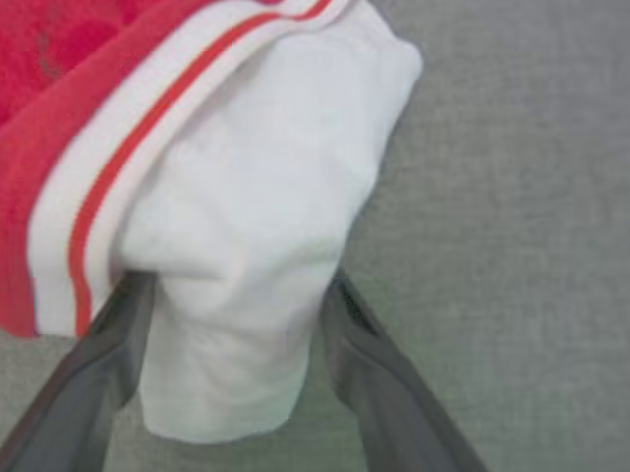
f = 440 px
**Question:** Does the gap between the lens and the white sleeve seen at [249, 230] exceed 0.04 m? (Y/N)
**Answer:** Y

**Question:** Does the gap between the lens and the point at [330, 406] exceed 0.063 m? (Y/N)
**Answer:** Y

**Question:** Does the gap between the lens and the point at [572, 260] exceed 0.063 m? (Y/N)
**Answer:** Y

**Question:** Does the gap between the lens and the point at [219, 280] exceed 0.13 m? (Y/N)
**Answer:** N

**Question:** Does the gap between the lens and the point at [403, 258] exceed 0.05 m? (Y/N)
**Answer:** Y

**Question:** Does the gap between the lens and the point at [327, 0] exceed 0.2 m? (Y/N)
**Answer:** N

